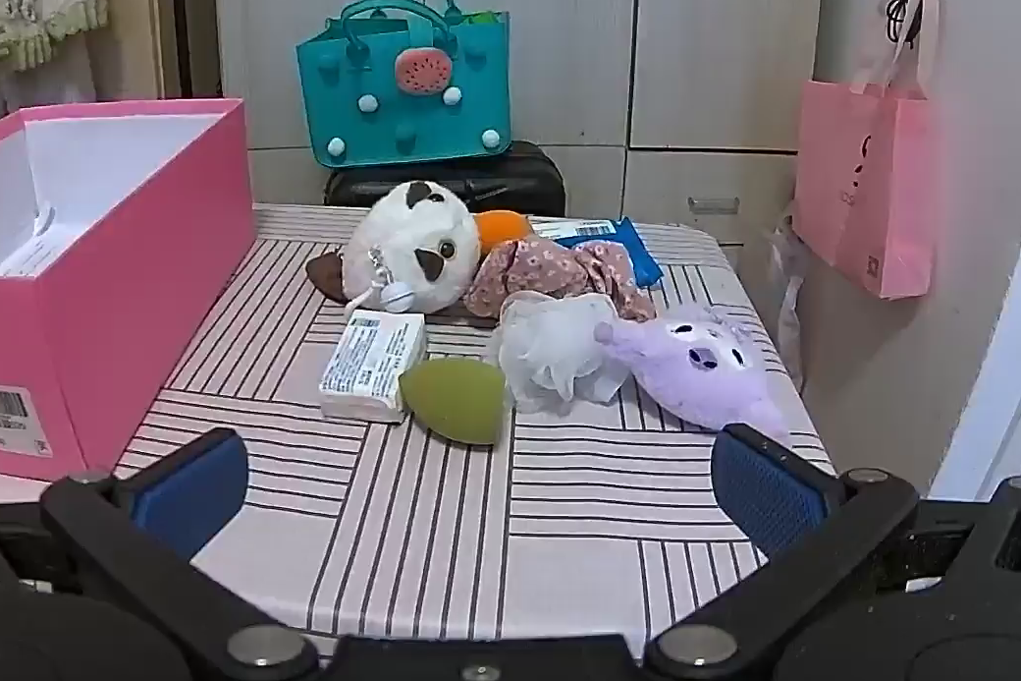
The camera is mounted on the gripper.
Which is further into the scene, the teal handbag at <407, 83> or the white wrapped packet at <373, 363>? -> The teal handbag.
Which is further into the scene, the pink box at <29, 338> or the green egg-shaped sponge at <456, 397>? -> The green egg-shaped sponge.
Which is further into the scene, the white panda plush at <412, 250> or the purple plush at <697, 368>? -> The white panda plush.
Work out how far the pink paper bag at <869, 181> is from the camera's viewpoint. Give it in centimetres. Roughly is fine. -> ~90 centimetres.
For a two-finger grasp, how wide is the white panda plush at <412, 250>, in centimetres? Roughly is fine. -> ~9 centimetres.
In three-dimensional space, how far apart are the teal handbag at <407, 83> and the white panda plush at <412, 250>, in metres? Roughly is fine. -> ~0.65 metres.
